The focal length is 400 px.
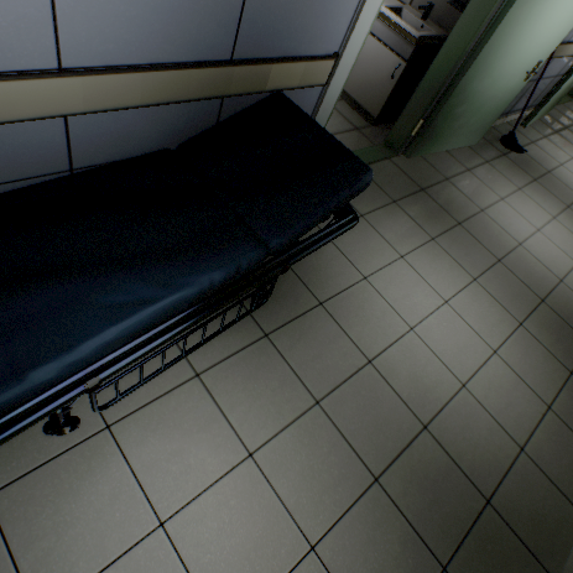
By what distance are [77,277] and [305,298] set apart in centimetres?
161

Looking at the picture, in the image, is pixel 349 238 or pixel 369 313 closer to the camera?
pixel 369 313

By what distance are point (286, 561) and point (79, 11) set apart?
2378 mm

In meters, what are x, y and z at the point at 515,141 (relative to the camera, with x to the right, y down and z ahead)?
(3.05, -1.94, 5.39)

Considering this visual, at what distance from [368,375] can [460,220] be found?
2.22 metres

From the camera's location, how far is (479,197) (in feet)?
14.3

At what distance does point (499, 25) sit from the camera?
10.7 feet

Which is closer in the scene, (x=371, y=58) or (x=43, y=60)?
(x=43, y=60)

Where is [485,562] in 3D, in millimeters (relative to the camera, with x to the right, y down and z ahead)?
(1033, 1437, 2111)

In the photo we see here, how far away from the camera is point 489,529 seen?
7.30 feet

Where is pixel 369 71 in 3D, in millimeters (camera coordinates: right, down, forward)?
(877, -2297, 4237)

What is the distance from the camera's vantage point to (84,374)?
4.21 feet

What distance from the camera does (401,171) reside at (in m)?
4.14

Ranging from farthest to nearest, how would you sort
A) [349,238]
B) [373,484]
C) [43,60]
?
[349,238]
[373,484]
[43,60]

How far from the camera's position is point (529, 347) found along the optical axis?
321 centimetres

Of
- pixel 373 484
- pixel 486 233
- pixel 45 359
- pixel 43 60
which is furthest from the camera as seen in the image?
pixel 486 233

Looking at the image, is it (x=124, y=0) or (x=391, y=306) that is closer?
(x=124, y=0)

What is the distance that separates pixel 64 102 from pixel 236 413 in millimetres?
1641

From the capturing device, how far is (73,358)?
47.6 inches

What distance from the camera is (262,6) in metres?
1.84

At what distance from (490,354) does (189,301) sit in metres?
2.46

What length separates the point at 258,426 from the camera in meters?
2.11

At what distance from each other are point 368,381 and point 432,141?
2988mm
